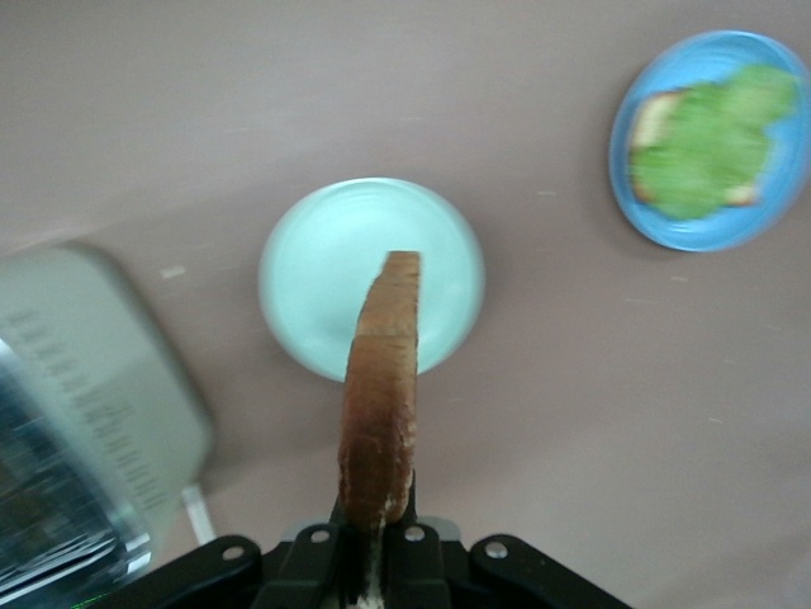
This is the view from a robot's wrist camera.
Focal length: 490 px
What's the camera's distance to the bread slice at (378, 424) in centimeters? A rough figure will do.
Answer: 11 centimeters.
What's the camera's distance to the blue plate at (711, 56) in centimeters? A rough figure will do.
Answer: 44 centimeters.
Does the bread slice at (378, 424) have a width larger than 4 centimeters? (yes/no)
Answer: No.
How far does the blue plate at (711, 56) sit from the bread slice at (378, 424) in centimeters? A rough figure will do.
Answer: 50 centimeters.
